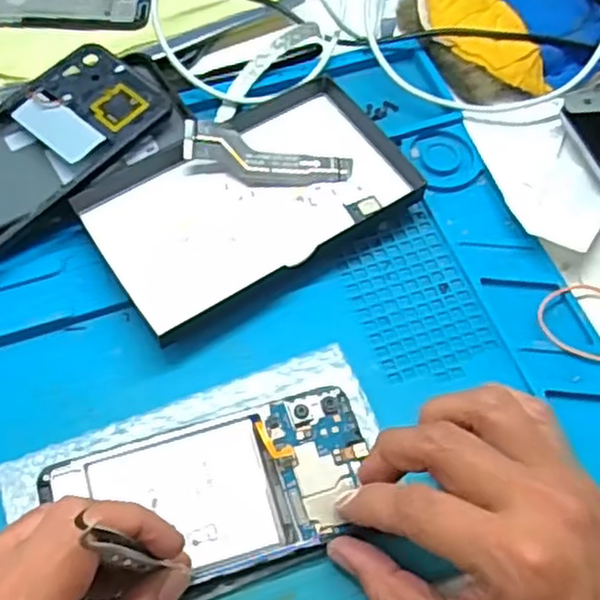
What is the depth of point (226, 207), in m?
0.40
